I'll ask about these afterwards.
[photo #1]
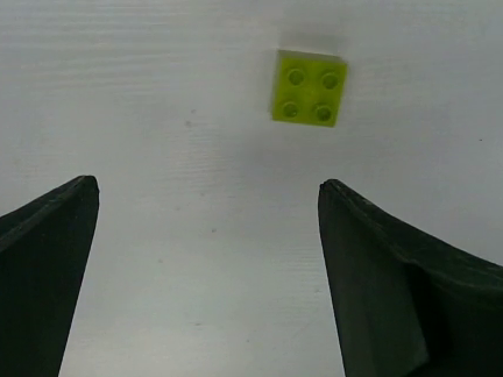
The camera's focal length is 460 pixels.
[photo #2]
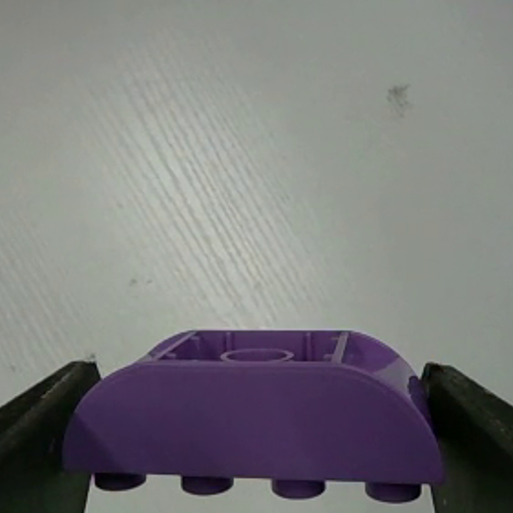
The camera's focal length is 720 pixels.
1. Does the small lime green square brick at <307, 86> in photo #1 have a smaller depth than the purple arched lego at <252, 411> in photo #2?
no
